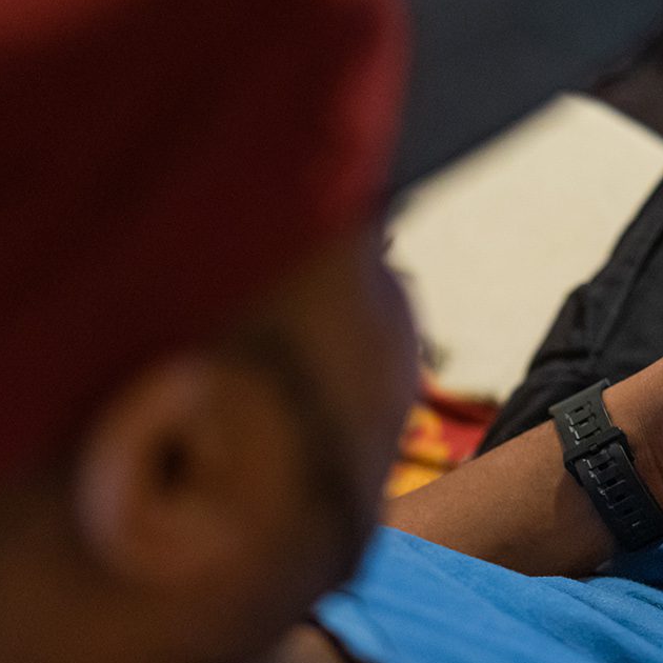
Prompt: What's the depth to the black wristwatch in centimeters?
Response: About 73cm.

